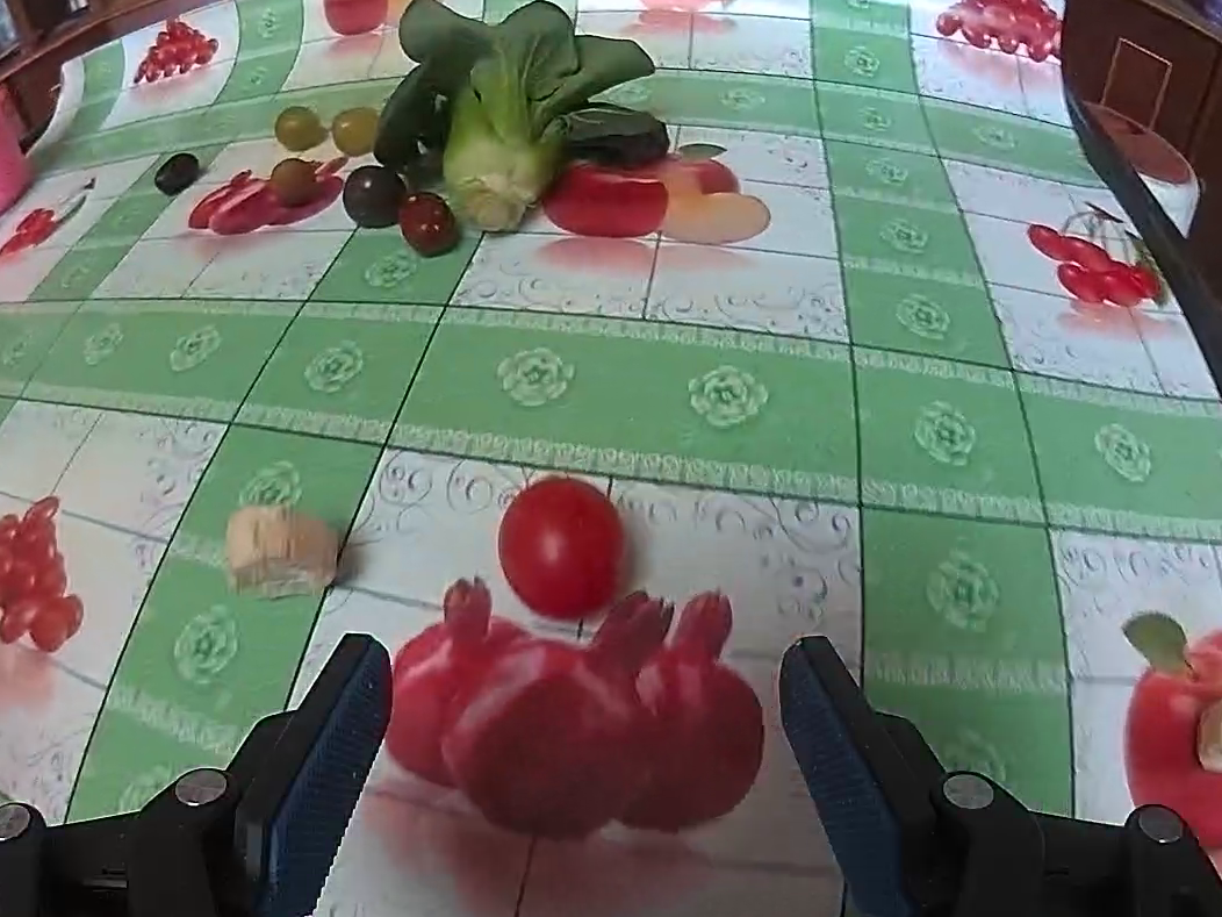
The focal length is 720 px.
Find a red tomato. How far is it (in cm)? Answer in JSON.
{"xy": [560, 545], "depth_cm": 15.1}
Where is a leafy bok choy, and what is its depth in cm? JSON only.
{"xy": [511, 121], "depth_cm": 24.8}
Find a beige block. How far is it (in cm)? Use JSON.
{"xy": [281, 551], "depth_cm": 15.4}
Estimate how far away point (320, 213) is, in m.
0.287
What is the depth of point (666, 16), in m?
0.344
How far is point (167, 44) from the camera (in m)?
0.414
